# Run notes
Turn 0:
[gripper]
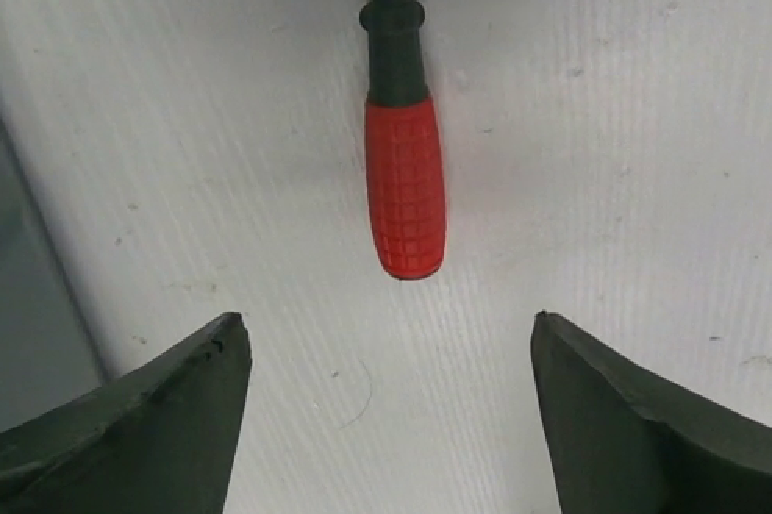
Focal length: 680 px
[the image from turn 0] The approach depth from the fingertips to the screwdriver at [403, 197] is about 0.05 m.
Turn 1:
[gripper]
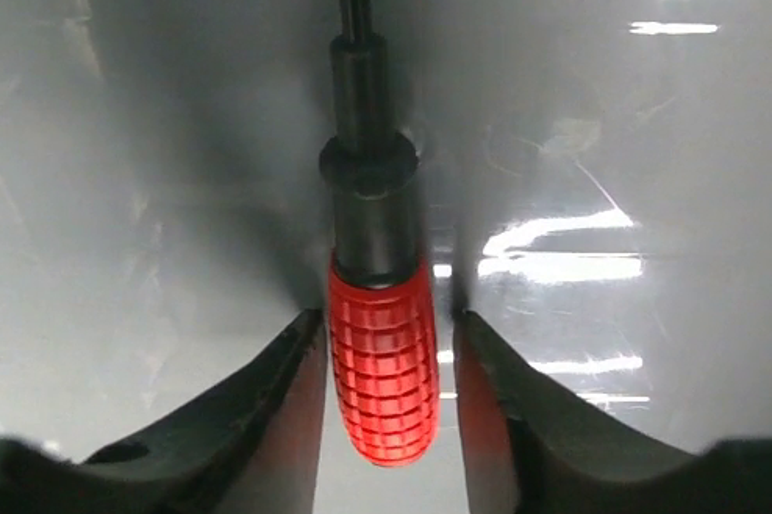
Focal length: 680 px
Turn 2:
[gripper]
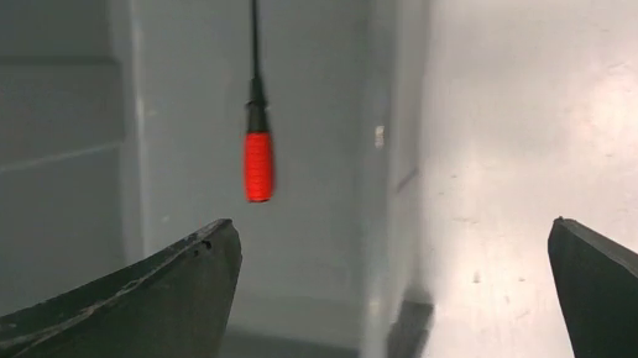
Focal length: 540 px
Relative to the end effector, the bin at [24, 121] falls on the left.
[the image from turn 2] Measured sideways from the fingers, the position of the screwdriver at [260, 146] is 0.11 m to the left.
